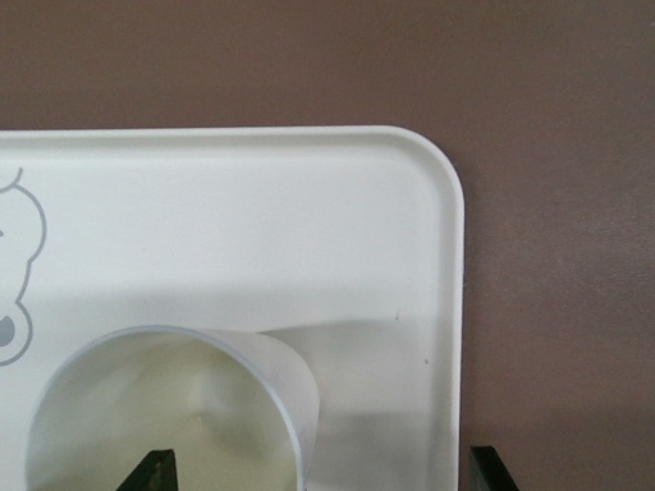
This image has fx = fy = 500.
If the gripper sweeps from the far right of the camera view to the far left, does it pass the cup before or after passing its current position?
after
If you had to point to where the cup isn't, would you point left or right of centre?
right
